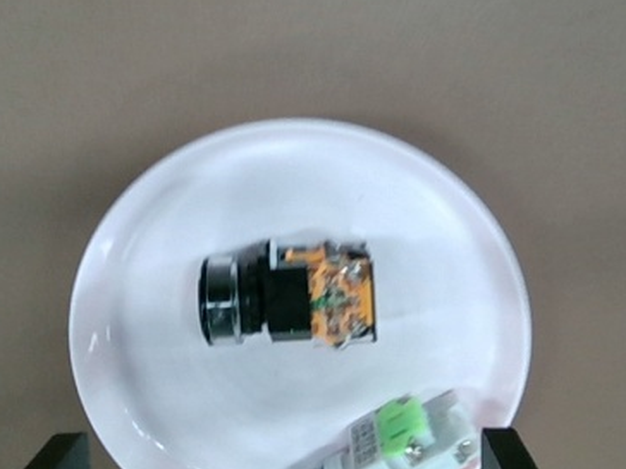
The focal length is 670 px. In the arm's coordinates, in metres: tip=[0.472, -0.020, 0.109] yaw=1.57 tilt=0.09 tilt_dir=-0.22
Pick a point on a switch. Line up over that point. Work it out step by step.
Switch: pixel (288, 298)
Going straight down, the gripper lands at: (302, 312)
Error right in the image ~ -0.005 m
Error up in the image ~ 0.005 m
Image right, in the arm's axes = (cos(yaw), sin(yaw)) = (cos(1.57), sin(1.57)) = (0.001, 1.000)
Image up, in the arm's axes = (-sin(yaw), cos(yaw)) = (-1.000, 0.001)
Move = error right * image right + error up * image up = -0.005 * (0.001, 1.000) + 0.005 * (-1.000, 0.001) = (-0.005, -0.005) m
Goal = tip + move = (0.472, -0.020) + (-0.005, -0.005) = (0.467, -0.025) m
Length of the move = sqrt((-0.005)**2 + (-0.005)**2) = 0.007 m
Lined up before the move (within 0.02 m)? 0.007 < 0.02, so yes
